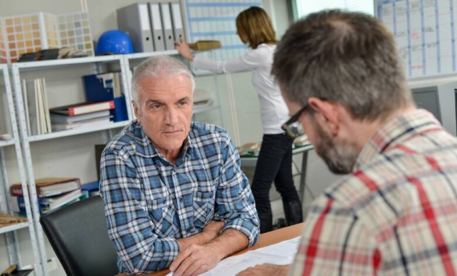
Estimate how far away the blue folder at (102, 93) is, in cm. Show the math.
Endpoints: (106, 73), (114, 121)
Actual size ≈ 32.0 cm
Size in pixels = sqrt((114 - 106)^2 + (121 - 73)^2) = 49 px
Focal length ≈ 540 px
Depth = focal length * actual size / size in pixels = 540 * 32.0 / 49 = 352.7 cm
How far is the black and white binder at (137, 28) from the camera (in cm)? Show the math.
Endpoints: (131, 4), (138, 52)
Actual size ≈ 32.6 cm
Size in pixels = sqrt((138 - 131)^2 + (52 - 4)^2) = 49 px
Depth = focal length * actual size / size in pixels = 540 * 32.6 / 49 = 359.3 cm
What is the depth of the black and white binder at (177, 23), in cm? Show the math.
Endpoints: (173, 2), (178, 40)
Actual size ≈ 26.2 cm
Size in pixels = sqrt((178 - 173)^2 + (40 - 2)^2) = 38 px
Depth = focal length * actual size / size in pixels = 540 * 26.2 / 38 = 372.3 cm
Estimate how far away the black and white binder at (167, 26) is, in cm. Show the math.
Endpoints: (163, 2), (170, 49)
Actual size ≈ 32.3 cm
Size in pixels = sqrt((170 - 163)^2 + (49 - 2)^2) = 48 px
Depth = focal length * actual size / size in pixels = 540 * 32.3 / 48 = 363.4 cm
